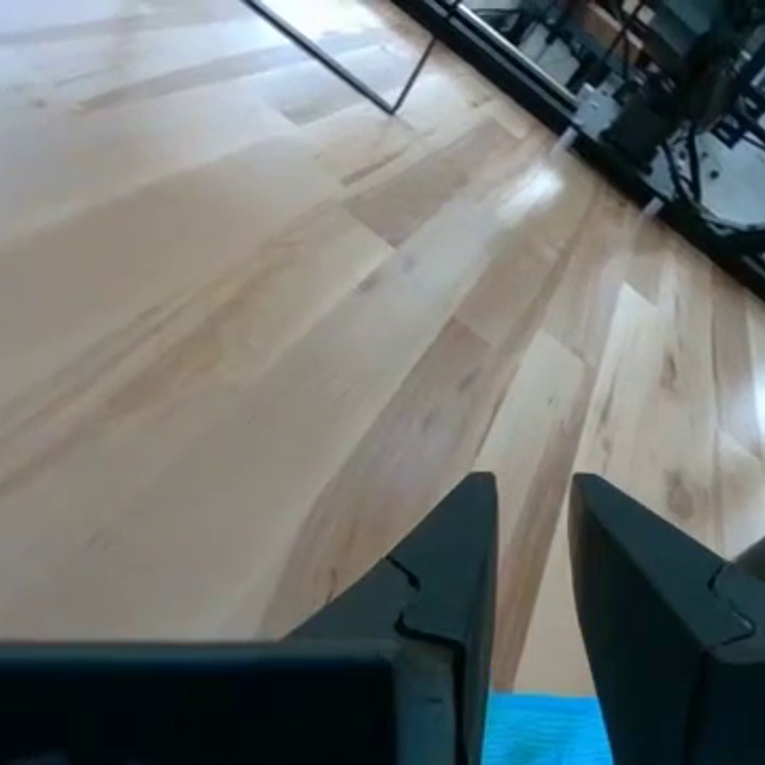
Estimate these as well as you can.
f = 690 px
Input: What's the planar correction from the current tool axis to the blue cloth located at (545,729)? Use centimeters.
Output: 1.0 to the right, then 12.1 down
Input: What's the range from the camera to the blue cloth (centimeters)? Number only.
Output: 21.8
